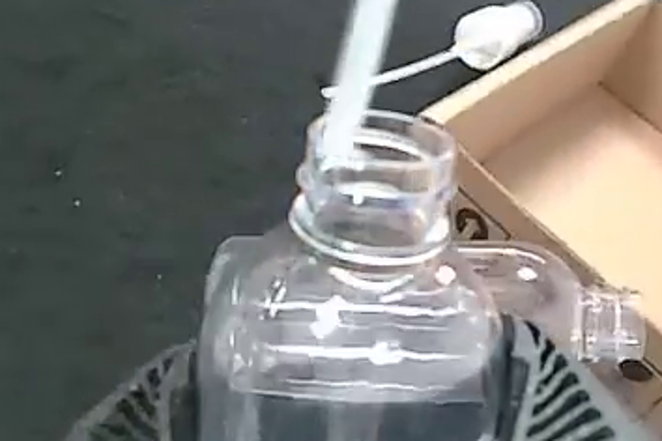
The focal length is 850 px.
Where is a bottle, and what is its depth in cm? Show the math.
Pixel: (348, 374)
Edge pixels: (199, 382), (496, 398)
Apparent span = sqrt((496 - 199)^2 + (398 - 382)^2) = 297 px
Real span: about 4.0 cm
Depth = focal length * real span / apparent span = 850 * 4.0 / 297 = 11.4 cm
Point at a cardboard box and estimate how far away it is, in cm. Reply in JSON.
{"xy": [631, 148], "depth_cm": 34.6}
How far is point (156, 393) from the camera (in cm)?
11.0
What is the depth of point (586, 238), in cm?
30.9
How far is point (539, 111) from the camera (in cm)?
32.6
